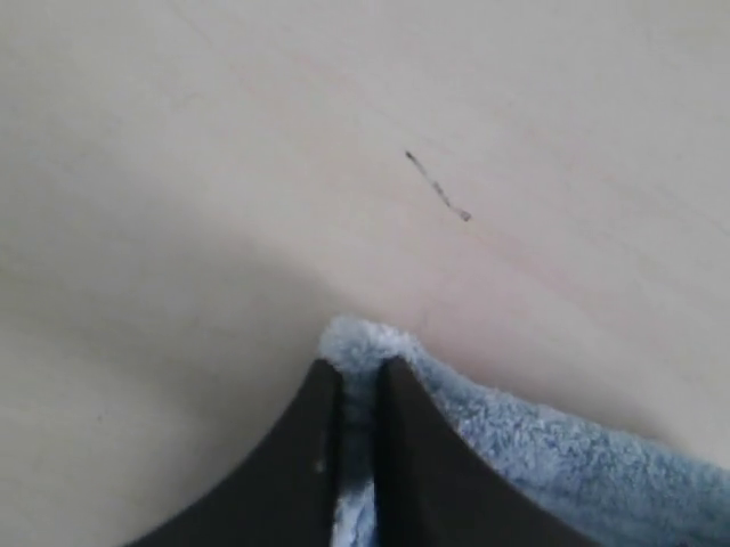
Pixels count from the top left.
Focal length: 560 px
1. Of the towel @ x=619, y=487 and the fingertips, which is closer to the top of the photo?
The fingertips are closer to the top edge than the towel @ x=619, y=487.
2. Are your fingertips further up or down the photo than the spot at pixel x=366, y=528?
In the photo, the fingertips appear further up.
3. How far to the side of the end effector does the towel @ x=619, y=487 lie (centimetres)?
Best guess: 5.1 centimetres to the right.
